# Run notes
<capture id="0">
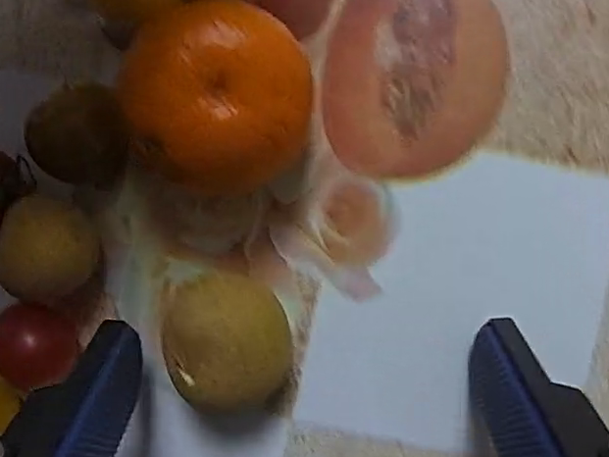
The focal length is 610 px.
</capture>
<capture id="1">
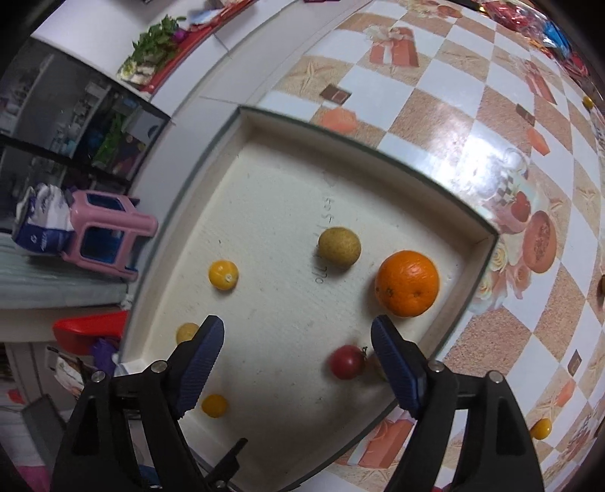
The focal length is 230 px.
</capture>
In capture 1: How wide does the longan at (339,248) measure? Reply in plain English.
About 27 mm, judging by the image.
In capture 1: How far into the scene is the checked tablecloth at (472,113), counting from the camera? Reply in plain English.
The camera is 132 mm from the checked tablecloth at (472,113).
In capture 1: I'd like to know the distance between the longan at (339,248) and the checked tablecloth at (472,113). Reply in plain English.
Close to 182 mm.
